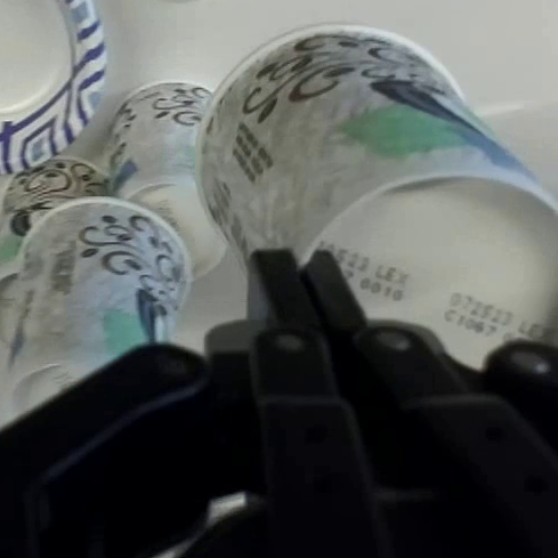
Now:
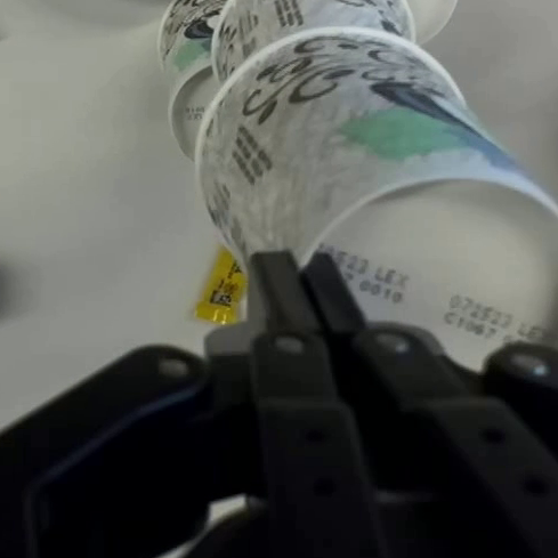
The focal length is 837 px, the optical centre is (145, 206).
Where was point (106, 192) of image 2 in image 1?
out of view
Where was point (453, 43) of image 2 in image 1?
hidden
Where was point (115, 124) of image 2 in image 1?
out of view
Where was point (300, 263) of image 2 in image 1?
on the gripper
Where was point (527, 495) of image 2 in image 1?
on the gripper
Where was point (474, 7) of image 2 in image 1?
hidden
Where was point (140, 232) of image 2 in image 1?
out of view
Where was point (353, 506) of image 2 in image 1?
on the gripper
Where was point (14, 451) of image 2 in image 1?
on the gripper
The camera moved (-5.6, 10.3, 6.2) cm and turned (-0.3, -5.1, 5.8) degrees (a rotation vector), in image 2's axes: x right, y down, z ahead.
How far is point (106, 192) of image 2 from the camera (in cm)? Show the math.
Match in image 1: out of view, so can't triangulate
Depth ≈ 55.3 cm
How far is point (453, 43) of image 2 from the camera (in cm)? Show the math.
Match in image 1: hidden, so can't triangulate
Depth ≈ 48.8 cm
